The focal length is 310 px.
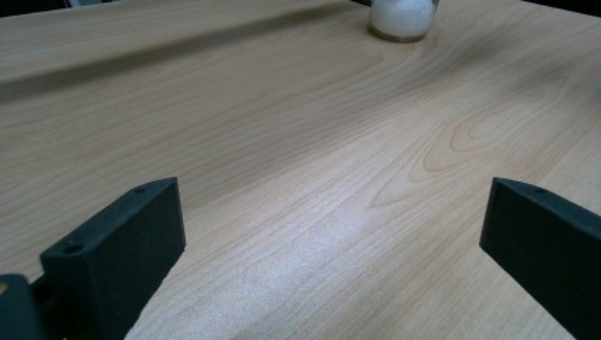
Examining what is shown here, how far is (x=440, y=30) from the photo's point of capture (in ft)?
1.589

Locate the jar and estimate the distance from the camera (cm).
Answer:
[403, 17], 41.7 cm

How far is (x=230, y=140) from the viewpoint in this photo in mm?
242

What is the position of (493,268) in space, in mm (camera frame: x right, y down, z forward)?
(97, 49, 153)

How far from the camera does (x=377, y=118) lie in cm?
26.9

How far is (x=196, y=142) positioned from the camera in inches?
9.47

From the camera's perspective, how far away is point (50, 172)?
0.212 metres

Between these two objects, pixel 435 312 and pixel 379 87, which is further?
pixel 379 87

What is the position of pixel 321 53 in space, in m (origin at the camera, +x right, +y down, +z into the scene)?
(0.026, -0.152, 0.399)

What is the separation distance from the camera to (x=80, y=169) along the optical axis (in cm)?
21.4

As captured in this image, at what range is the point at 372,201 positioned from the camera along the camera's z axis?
0.620 ft

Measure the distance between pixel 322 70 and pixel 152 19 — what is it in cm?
36.2

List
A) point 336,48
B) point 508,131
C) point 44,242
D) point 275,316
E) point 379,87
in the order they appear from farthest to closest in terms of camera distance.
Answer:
1. point 336,48
2. point 379,87
3. point 508,131
4. point 44,242
5. point 275,316

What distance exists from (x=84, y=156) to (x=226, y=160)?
10.6cm

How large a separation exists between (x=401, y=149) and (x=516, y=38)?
1.231 ft

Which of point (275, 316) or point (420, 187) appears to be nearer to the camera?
point (275, 316)

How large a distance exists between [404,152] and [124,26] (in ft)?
1.637

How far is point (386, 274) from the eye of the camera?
0.150m
